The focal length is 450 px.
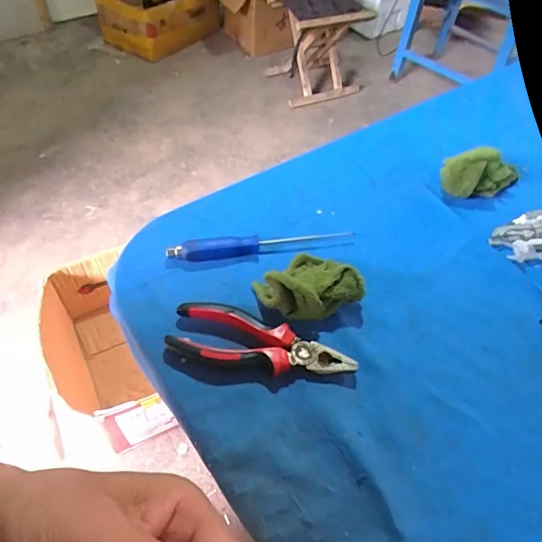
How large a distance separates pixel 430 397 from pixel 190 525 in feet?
0.782

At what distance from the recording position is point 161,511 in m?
0.218

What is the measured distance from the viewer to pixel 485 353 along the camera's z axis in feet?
1.334

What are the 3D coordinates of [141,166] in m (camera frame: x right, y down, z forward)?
(-0.433, -0.350, 1.497)

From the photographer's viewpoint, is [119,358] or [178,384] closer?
[178,384]

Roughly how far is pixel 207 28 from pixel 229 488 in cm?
207.3

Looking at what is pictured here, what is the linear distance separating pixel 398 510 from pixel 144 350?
9.41 inches

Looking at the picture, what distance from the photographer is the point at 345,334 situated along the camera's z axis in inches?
16.17

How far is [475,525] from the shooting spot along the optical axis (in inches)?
12.75

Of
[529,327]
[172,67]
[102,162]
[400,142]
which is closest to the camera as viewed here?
[529,327]

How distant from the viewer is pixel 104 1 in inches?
74.08

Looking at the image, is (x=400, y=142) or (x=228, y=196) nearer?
(x=228, y=196)

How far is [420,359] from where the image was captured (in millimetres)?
402

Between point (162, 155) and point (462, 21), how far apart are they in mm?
1715

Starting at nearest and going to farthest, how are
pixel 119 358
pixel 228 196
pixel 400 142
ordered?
pixel 228 196, pixel 400 142, pixel 119 358

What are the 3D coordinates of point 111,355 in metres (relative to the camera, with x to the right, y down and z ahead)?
(-0.383, 0.204, 1.073)

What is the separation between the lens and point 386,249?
48.0cm

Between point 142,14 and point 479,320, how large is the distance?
1928mm

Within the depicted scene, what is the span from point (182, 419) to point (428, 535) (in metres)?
0.199

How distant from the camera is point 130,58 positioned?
6.380 ft

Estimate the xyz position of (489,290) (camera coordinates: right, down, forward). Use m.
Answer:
(0.223, 0.020, 0.456)

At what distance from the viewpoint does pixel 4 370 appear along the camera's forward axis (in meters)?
1.068

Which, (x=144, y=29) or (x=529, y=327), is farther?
(x=144, y=29)
